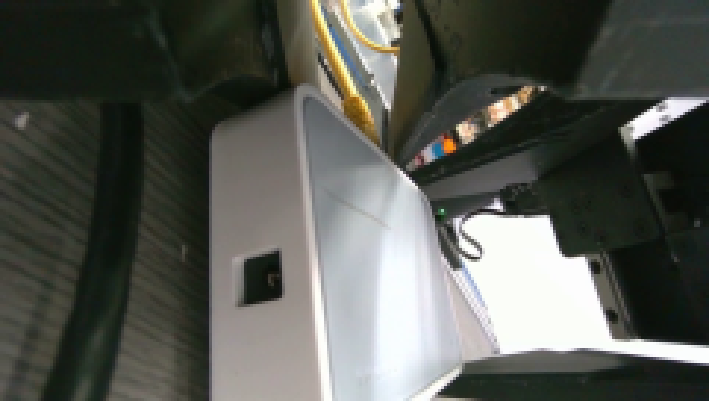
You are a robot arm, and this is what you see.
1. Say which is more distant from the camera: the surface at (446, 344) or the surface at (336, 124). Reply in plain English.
The surface at (446, 344) is deeper.
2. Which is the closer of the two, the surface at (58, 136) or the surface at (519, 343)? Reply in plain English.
It's the surface at (58, 136).
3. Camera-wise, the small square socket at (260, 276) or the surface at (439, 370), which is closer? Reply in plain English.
Going with the small square socket at (260, 276).
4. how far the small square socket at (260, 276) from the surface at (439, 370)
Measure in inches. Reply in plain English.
Best guess: 2.7 inches.
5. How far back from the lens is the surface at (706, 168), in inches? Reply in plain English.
About 4.5 inches from the camera.
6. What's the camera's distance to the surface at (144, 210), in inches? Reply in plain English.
2.8 inches, roughly.
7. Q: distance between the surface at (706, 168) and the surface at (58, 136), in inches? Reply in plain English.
That's roughly 6.8 inches.
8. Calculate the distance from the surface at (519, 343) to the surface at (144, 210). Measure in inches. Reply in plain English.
The distance is about 23.5 inches.
